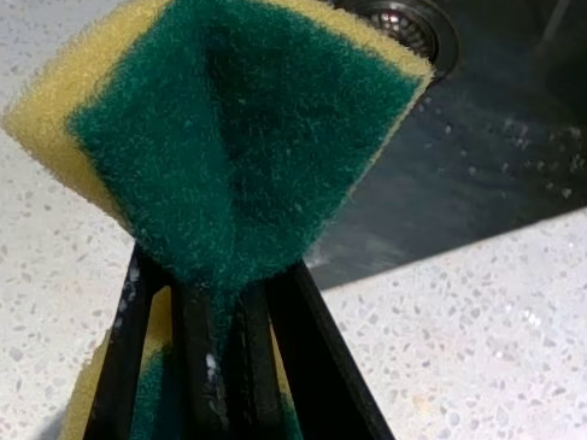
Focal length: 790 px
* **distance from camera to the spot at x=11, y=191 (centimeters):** 33
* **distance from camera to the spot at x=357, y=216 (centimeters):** 60
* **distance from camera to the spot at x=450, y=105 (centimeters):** 67
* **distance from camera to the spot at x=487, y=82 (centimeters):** 69
